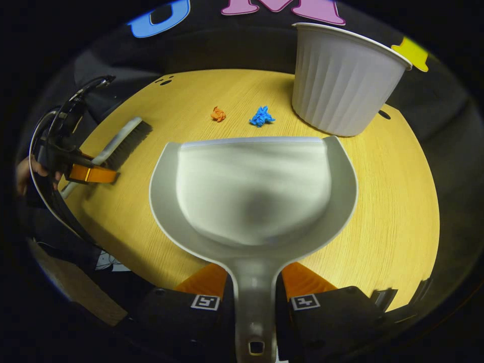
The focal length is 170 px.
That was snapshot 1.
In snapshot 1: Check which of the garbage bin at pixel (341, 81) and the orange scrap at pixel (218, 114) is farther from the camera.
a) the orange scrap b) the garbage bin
a) the orange scrap
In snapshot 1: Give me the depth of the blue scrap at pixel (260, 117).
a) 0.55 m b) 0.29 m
b) 0.29 m
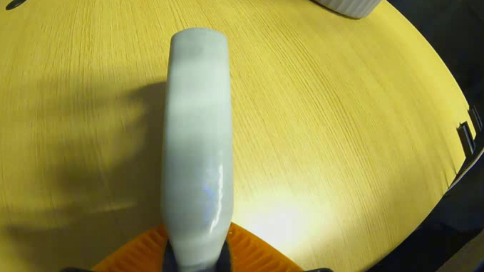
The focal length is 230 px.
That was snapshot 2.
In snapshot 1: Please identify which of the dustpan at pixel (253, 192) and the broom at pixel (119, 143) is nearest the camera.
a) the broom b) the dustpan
b) the dustpan
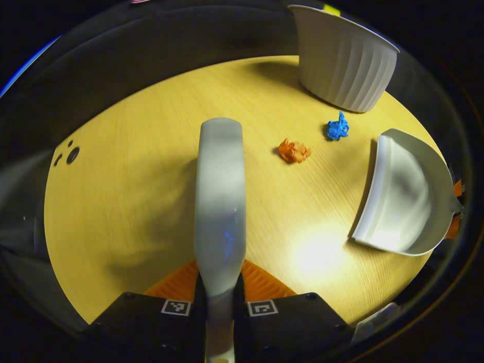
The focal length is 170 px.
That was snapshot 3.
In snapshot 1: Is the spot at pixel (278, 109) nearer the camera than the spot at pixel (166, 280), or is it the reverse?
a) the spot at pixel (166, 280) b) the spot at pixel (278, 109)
a) the spot at pixel (166, 280)
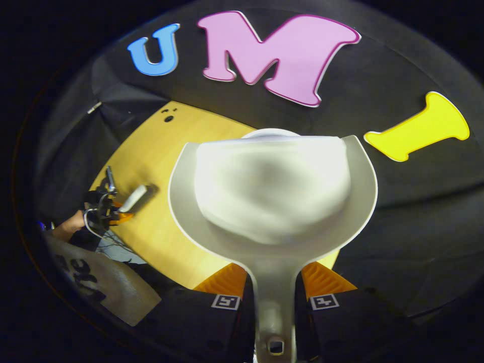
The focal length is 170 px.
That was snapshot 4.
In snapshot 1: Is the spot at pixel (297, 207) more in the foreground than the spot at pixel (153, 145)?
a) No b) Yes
b) Yes
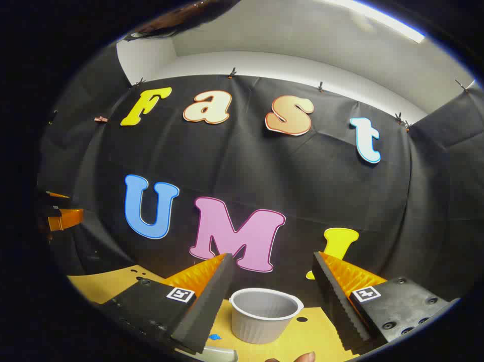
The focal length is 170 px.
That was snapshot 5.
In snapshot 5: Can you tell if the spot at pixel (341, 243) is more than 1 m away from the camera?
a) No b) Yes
a) No
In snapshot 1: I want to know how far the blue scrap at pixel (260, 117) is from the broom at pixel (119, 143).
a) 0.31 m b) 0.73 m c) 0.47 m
a) 0.31 m
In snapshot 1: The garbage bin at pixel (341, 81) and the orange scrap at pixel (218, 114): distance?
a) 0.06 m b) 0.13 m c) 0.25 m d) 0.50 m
c) 0.25 m
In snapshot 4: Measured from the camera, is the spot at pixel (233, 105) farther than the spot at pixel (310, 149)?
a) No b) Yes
b) Yes
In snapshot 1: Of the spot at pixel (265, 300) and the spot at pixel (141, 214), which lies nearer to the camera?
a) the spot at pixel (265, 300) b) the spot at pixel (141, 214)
a) the spot at pixel (265, 300)
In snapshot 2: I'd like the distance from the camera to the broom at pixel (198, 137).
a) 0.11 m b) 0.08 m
a) 0.11 m
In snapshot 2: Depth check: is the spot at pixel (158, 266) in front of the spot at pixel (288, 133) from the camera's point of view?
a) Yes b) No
a) Yes
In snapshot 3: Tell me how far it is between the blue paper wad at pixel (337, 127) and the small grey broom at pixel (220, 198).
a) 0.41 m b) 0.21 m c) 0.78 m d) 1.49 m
b) 0.21 m
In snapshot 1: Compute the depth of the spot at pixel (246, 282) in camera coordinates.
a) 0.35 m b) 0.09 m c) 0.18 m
b) 0.09 m
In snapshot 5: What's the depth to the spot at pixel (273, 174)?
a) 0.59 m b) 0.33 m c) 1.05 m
a) 0.59 m
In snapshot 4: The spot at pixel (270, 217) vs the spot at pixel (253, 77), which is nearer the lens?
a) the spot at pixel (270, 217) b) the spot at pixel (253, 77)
a) the spot at pixel (270, 217)
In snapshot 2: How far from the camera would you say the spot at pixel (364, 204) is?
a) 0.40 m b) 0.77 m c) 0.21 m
c) 0.21 m
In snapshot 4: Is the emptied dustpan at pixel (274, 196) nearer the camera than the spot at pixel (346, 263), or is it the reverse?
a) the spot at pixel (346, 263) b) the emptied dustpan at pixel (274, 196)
b) the emptied dustpan at pixel (274, 196)
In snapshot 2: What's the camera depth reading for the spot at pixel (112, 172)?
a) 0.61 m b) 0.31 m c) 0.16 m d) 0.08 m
c) 0.16 m
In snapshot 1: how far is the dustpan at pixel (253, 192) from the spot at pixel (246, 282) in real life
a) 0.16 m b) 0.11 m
b) 0.11 m
